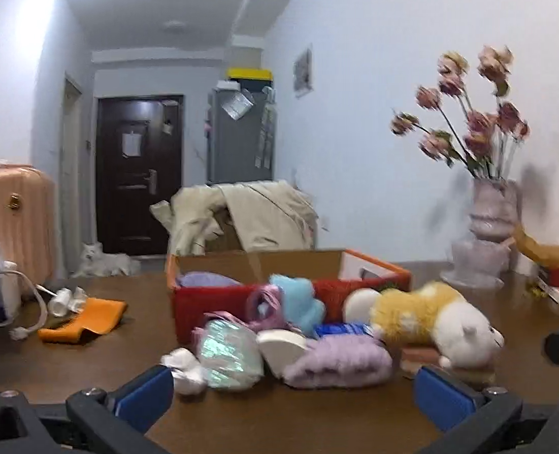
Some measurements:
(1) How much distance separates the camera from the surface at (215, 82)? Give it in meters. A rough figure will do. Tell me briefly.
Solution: The distance between the lens and the surface at (215, 82) is 4.7 meters.
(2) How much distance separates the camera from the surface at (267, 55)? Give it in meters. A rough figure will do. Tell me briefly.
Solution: The distance between the lens and the surface at (267, 55) is 3.5 meters.
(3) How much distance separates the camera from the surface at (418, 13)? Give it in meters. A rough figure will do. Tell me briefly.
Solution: The distance between the lens and the surface at (418, 13) is 1.2 meters.
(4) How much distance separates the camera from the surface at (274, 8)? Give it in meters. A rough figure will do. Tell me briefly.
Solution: The distance between the lens and the surface at (274, 8) is 3.0 meters.
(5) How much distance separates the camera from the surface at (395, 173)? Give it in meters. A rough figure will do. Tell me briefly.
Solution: The distance between the lens and the surface at (395, 173) is 1.5 meters.
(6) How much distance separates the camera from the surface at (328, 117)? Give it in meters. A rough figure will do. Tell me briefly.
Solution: The distance between the lens and the surface at (328, 117) is 2.1 meters.
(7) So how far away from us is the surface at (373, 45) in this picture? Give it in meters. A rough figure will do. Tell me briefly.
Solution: Along the camera's viewing axis, the surface at (373, 45) is 1.6 meters out.
